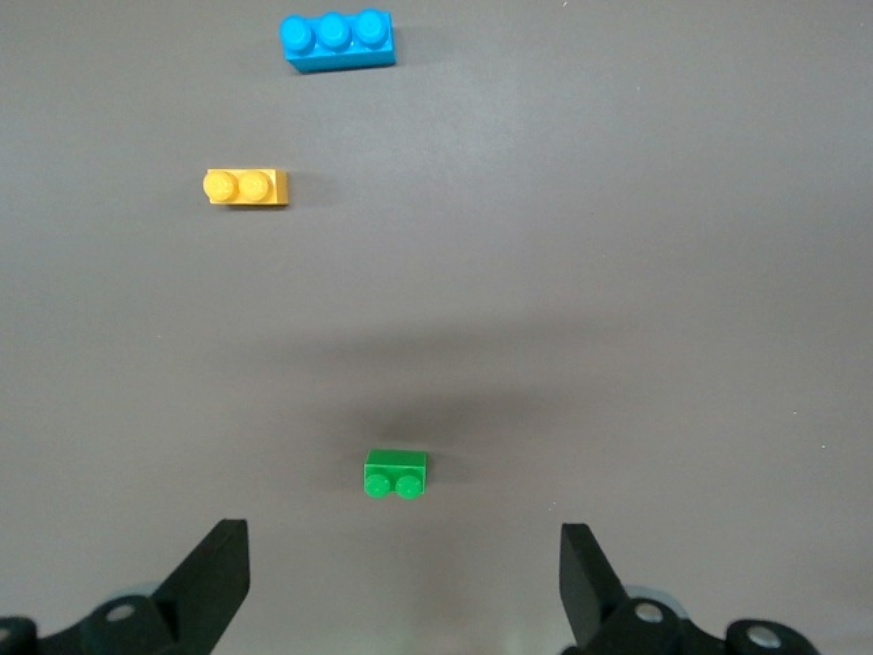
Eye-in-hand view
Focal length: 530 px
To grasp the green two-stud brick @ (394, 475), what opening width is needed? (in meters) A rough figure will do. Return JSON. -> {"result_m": 0.06}
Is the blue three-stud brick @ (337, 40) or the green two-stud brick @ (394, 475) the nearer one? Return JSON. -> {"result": "blue three-stud brick"}
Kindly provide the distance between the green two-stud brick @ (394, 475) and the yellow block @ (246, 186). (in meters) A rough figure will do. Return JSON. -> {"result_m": 0.31}
